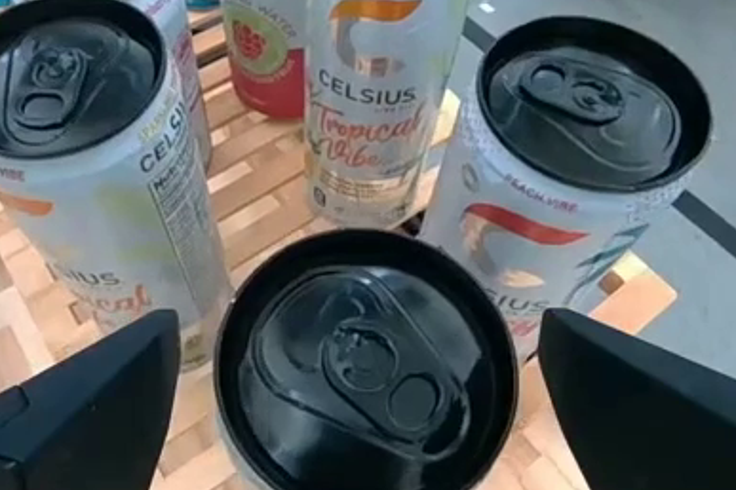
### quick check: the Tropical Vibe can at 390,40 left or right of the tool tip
Right, as far as I can tell.

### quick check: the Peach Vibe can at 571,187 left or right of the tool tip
Right, as far as I can tell.

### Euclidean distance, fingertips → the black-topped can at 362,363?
Something like 0.6 centimeters.

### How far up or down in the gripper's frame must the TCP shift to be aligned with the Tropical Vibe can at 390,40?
The gripper should go 4.2 centimeters up.

